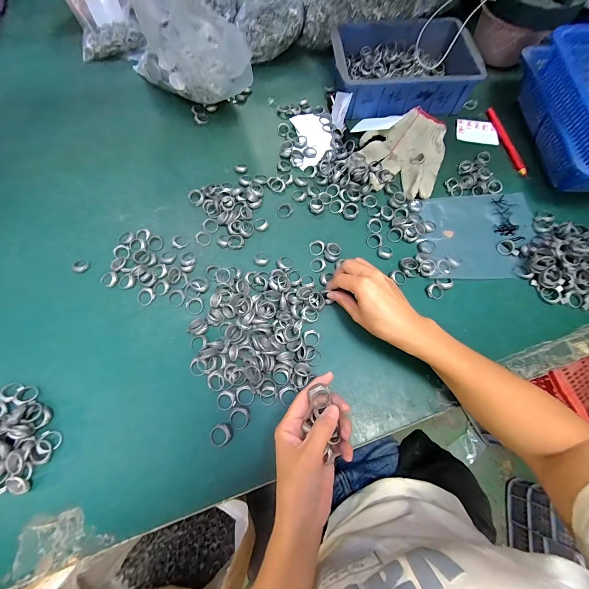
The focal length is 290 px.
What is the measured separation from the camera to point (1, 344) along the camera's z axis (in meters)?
0.382

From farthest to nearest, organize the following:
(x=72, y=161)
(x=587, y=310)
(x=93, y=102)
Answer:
1. (x=93, y=102)
2. (x=72, y=161)
3. (x=587, y=310)

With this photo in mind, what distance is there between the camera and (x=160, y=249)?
42.6cm

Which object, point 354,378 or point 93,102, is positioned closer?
point 354,378

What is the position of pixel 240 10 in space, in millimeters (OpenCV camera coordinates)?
(-108, -567, 576)

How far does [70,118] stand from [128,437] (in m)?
0.561

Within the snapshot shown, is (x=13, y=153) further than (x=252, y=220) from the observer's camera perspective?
Yes

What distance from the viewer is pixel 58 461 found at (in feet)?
1.063

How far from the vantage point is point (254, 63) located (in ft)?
1.974

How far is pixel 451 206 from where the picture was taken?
1.526ft

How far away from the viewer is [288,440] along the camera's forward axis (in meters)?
0.282

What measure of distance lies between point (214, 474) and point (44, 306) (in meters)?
0.325

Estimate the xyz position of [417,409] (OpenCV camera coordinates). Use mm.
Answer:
(148, 139, 347)

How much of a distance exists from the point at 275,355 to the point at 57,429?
26.5 centimetres

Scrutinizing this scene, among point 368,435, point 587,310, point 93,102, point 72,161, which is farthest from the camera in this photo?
point 93,102

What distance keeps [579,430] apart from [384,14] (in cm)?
73.2

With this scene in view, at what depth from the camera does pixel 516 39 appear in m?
0.568

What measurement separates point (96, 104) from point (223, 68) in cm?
25.2

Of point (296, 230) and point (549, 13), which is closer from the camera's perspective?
point (296, 230)

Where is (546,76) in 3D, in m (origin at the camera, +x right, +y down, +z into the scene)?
(0.418, -0.360, 0.477)

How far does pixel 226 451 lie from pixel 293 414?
0.101 m

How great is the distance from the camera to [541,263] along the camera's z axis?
403 millimetres

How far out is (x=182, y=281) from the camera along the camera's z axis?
0.405 metres
